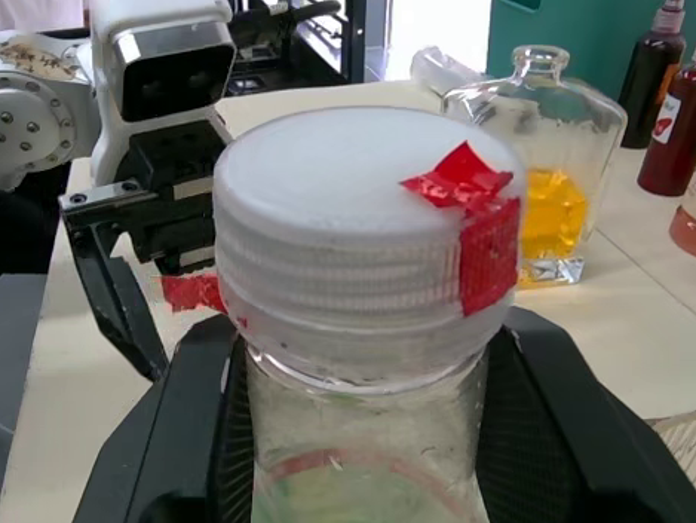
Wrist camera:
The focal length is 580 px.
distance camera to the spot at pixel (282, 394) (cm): 7.4
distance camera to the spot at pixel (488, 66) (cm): 66.2
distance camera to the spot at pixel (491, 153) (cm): 7.0
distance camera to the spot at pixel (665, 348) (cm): 34.5
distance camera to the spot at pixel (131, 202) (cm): 21.5
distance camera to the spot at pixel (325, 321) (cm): 6.3
